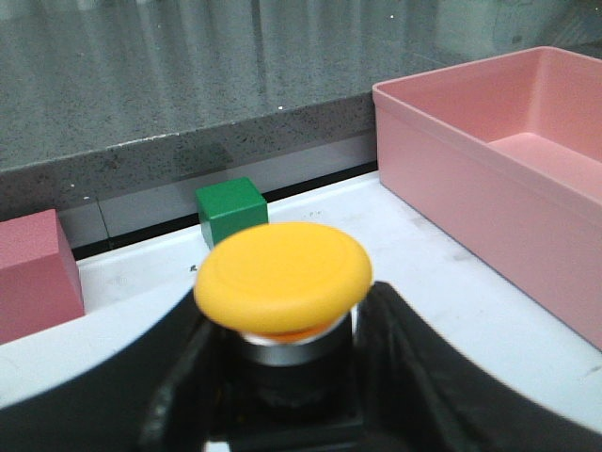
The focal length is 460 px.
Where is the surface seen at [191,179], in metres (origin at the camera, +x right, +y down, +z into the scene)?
(-0.097, -0.023, 0.406)

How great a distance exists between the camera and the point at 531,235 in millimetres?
310

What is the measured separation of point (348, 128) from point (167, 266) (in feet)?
0.70

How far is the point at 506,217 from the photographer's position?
326mm

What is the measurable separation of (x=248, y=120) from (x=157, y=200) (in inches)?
4.18

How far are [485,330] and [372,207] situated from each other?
0.16 meters

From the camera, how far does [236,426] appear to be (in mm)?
100

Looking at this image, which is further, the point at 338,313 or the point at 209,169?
the point at 209,169

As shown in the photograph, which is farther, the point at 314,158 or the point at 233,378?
the point at 314,158

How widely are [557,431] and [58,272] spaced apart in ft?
1.06

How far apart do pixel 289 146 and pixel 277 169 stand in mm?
26

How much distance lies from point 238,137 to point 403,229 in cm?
16.7

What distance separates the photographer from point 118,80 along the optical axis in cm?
50.2

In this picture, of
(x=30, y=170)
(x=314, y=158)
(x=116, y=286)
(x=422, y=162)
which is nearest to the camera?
(x=30, y=170)

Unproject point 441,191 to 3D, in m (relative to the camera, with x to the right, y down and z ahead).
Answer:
(0.116, -0.011, 0.384)

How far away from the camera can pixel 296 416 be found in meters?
0.10

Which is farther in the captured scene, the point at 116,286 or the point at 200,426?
the point at 116,286

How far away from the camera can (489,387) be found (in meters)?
0.07

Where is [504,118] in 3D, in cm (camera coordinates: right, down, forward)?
(23.0, -9.9, 52.7)

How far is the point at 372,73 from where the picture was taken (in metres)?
0.49

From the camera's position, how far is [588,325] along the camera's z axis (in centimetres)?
29.2

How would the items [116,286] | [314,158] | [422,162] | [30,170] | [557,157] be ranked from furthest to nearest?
[557,157] → [314,158] → [422,162] → [116,286] → [30,170]

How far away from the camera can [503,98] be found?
1.675ft
